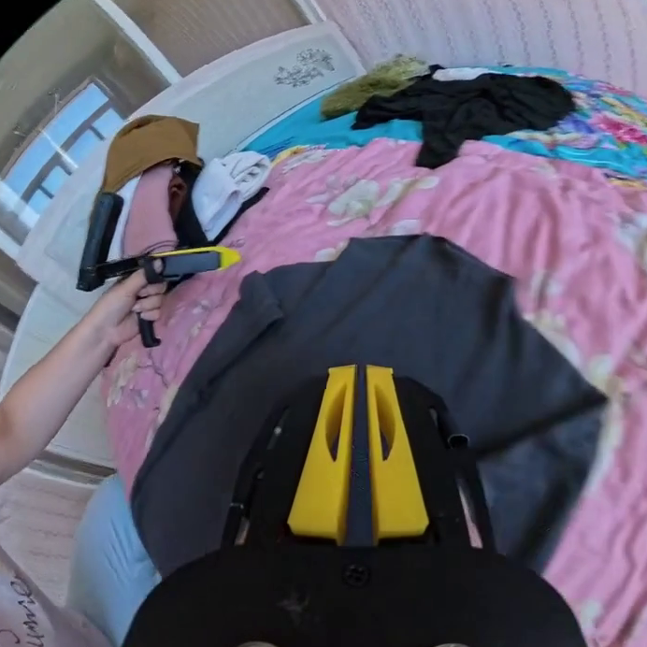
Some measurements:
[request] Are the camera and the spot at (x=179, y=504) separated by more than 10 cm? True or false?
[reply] true
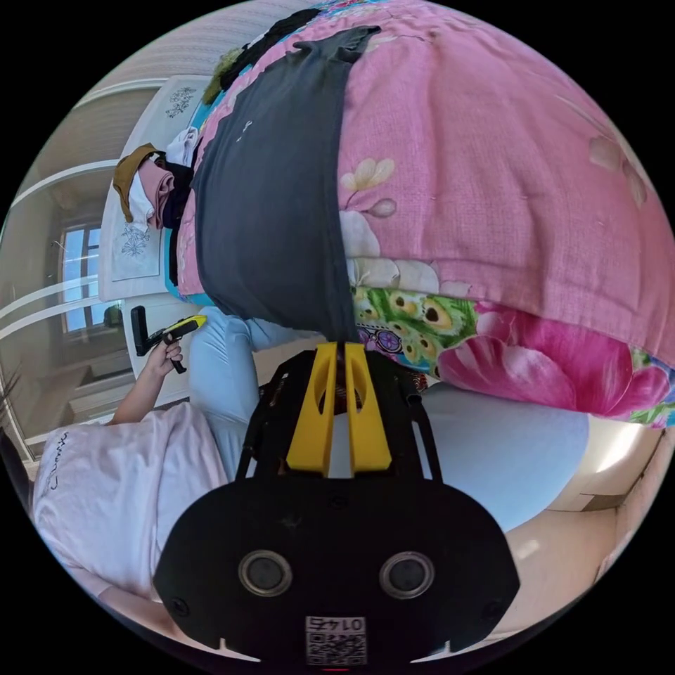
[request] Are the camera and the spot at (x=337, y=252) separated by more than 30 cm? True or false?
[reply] false
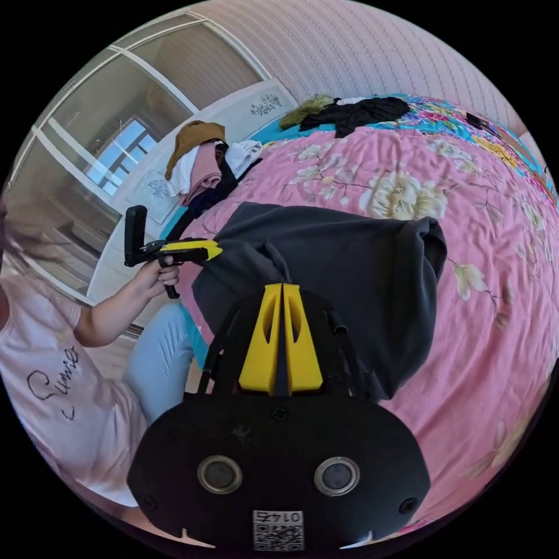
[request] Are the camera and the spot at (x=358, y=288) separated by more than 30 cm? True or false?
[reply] false
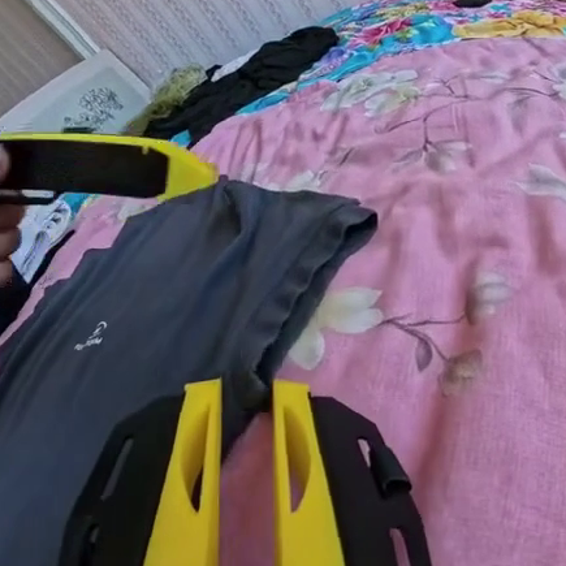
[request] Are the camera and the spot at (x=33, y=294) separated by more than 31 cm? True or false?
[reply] true
